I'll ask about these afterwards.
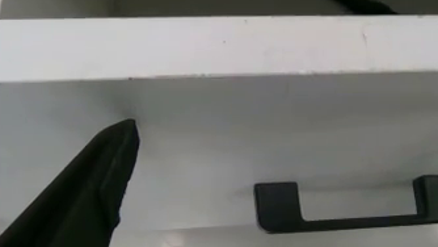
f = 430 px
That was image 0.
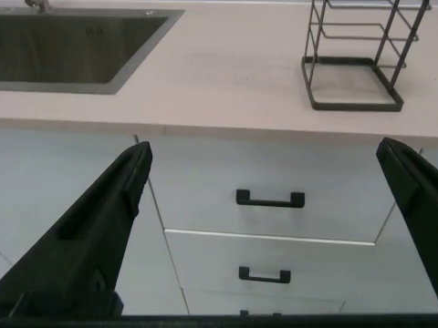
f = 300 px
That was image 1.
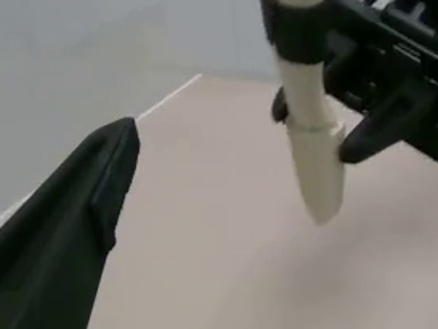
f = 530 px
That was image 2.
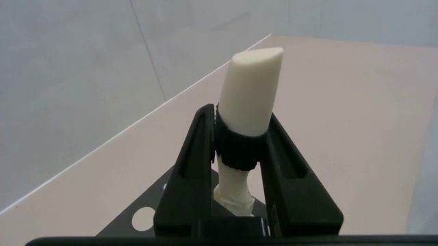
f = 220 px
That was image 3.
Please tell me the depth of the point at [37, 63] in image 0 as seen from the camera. It's roughly 0.116 m from the lens.
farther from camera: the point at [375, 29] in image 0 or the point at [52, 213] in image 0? I'd go with the point at [375, 29] in image 0.
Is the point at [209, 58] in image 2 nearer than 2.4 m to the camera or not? yes
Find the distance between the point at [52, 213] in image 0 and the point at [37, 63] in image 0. Straight line: 0.041 m.
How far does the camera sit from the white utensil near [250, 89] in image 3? It's roughly 0.087 m from the lens.
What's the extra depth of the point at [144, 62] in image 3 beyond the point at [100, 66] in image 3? 0.076 m behind.
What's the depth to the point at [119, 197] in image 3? 0.429 m from the camera.
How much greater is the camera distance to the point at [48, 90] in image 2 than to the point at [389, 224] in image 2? It's 0.130 m deeper.
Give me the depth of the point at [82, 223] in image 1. Estimated at 0.090 m.
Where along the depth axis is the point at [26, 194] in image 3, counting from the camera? About 0.464 m.
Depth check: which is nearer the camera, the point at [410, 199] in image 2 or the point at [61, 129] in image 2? The closer one is the point at [410, 199] in image 2.
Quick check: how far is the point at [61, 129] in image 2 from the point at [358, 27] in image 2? Best guess: 0.563 m.
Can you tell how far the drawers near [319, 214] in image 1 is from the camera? About 0.442 m.
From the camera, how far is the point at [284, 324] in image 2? Estimated at 0.503 m.
